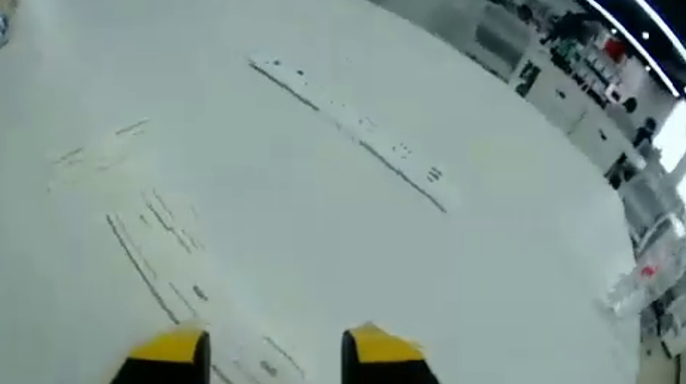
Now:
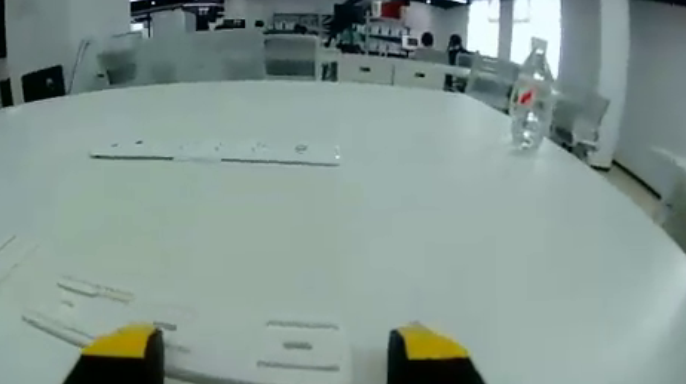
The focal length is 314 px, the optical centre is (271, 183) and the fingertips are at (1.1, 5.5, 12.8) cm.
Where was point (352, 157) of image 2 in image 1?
[470, 212]
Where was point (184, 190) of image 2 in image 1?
[306, 157]
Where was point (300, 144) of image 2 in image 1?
[437, 168]
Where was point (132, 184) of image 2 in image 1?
[267, 120]
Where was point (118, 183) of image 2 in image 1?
[255, 110]
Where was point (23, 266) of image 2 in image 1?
[132, 158]
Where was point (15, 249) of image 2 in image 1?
[136, 137]
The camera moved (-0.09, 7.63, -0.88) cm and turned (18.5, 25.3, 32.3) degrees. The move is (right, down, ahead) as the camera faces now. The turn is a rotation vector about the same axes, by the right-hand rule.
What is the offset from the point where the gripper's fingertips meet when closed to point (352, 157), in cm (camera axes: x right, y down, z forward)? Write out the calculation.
Match in image 1: (470, 212)
Lens distortion: too large to triangulate
Depth: about 32.7 cm
Right of the camera: about 8.7 cm
Down from the camera: about -2.7 cm
Offset = (right, down, depth) - fingertips = (8.7, -2.7, 32.7) - (1.1, 5.5, 12.8) = (7.6, -8.2, 19.9) cm
Between the fingers? no
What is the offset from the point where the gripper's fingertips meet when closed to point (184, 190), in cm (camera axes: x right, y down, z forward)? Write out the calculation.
Match in image 1: (306, 157)
Lens distortion: small
With the camera's turn undone = (306, 157) rotated by (-18.5, -25.3, -32.3) degrees = (178, 283)
Parallax in y = 283 - 190 = 93 px
Pixels from centre = 283 - 183 = 100 px
Depth = (focal length * move down - pixels from centre * move ahead) / parallax = (314 * 7.63 - 100 * (-0.88)) / 93 = (2395.82 - (-88)) / 93 = 2483.82 / 93 = 26.7 cm
Right of the camera: about -7.6 cm
Down from the camera: about 0.7 cm
Offset = (right, down, depth) - fingertips = (-7.6, 0.7, 26.7) - (1.1, 5.5, 12.8) = (-8.7, -4.8, 13.9) cm
Between the fingers? no
